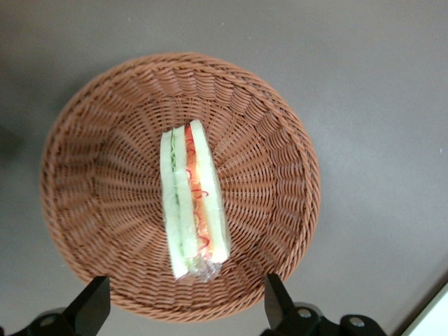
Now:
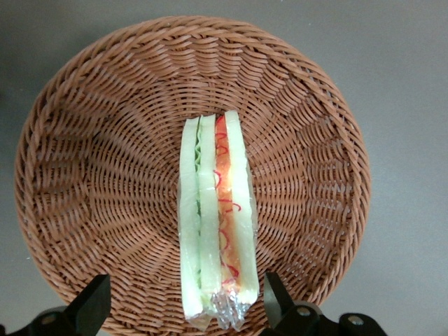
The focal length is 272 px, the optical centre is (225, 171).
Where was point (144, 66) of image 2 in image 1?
[122, 98]
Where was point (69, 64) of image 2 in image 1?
[65, 107]
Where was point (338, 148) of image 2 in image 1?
[285, 135]
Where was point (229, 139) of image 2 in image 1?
[195, 143]
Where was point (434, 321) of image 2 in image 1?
[412, 268]
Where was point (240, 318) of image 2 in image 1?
[214, 272]
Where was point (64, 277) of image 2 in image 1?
[91, 273]
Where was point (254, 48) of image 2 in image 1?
[201, 70]
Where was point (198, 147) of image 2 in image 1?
[173, 153]
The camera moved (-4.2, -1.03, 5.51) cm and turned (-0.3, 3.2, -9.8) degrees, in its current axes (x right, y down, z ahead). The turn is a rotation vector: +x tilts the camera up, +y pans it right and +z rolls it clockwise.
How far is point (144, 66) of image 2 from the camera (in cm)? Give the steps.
In image 1: (122, 98)
Lens distortion: small
Corrected for the turn = (122, 98) rotated by (0.3, -3.2, 9.8) degrees = (119, 77)
Parallax in x = 119 - 144 = -25 px
Pixels from centre = 119 - 225 = -106 px
Depth = (focal length * move right - pixels from centre * move ahead) / parallax = (272 * (-4.2) - (-106) * 5.51) / (-25) = (-1142.4 - (-584.06)) / (-25) = -558.34 / (-25) = 22.3 cm
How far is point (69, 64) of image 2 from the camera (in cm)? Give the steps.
In image 1: (65, 107)
Lens distortion: small
Corrected for the turn = (65, 107) rotated by (0.3, -3.2, 9.8) degrees = (58, 75)
Parallax in x = 58 - 69 = -11 px
Pixels from centre = 58 - 225 = -167 px
Depth = (focal length * move right - pixels from centre * move ahead) / parallax = (272 * (-4.2) - (-167) * 5.51) / (-11) = (-1142.4 - (-920.17)) / (-11) = -222.23 / (-11) = 20.2 cm
